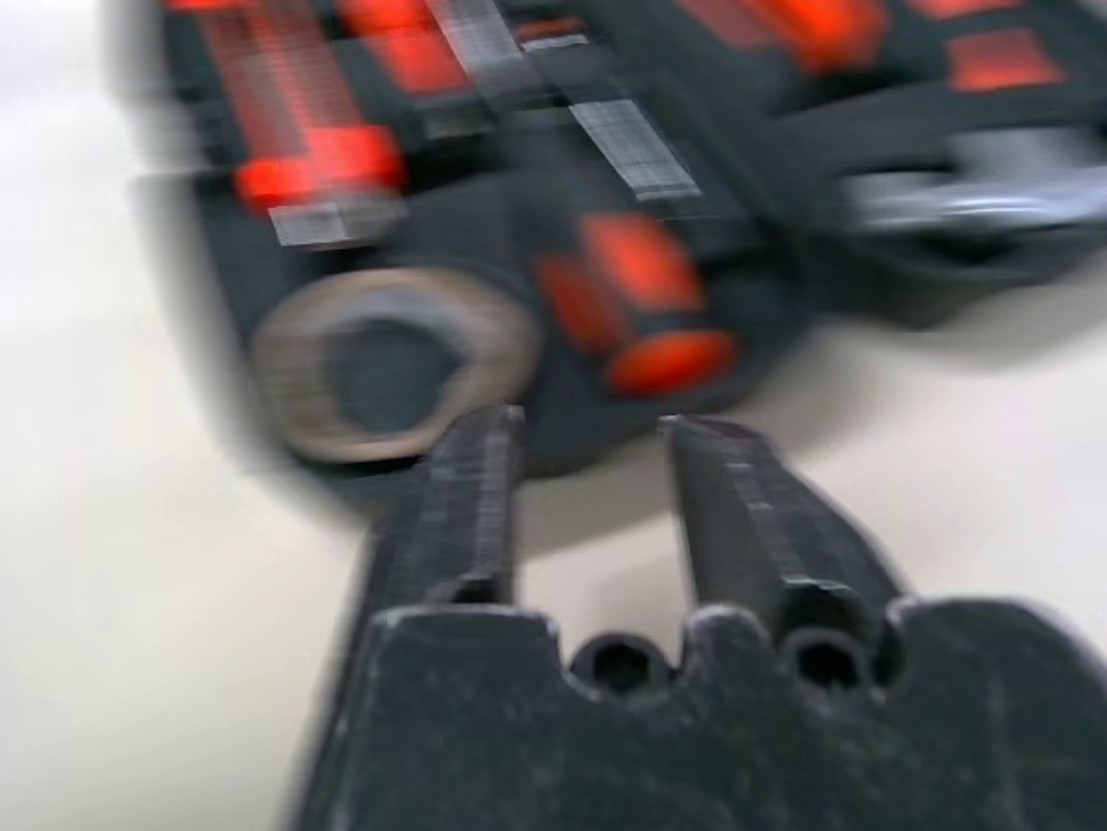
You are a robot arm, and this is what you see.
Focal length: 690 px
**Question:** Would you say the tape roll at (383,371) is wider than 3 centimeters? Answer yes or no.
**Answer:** Yes.

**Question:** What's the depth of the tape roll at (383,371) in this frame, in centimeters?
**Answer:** Roughly 15.7 centimeters.

